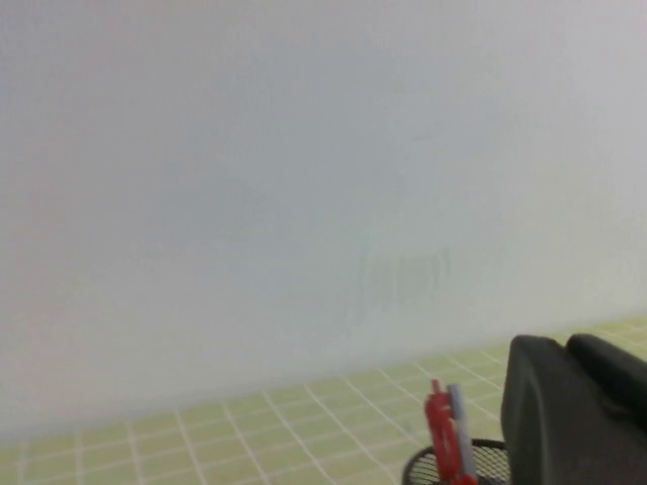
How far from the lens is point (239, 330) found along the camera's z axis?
681mm

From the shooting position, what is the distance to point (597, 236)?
838 millimetres

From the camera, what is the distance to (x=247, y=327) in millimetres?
683

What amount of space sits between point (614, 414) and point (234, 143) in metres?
0.581

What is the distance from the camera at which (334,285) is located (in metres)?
0.711

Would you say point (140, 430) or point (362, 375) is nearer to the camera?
point (140, 430)

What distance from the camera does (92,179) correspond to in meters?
0.595

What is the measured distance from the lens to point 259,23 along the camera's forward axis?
62.1 cm

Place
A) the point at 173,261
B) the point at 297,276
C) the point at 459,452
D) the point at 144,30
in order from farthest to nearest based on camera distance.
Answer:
the point at 297,276 > the point at 173,261 > the point at 144,30 > the point at 459,452

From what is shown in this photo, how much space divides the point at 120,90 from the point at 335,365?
387mm

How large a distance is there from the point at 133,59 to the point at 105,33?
32mm

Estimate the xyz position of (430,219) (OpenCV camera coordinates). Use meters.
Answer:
(0.136, -0.038, 0.738)

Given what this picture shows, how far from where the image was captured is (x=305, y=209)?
679 millimetres

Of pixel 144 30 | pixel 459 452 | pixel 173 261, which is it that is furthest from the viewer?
pixel 173 261

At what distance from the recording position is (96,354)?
0.630m

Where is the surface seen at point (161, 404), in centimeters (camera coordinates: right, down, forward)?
(-16.9, 16.6, 66.6)

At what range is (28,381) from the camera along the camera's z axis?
0.611m

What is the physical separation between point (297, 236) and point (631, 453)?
24.07 inches

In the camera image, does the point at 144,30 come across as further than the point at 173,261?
No

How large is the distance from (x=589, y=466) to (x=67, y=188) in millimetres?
590

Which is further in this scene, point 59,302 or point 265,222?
point 265,222

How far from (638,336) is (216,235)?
0.569 metres

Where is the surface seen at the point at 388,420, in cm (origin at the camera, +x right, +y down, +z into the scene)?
(7.2, 17.1, 61.9)
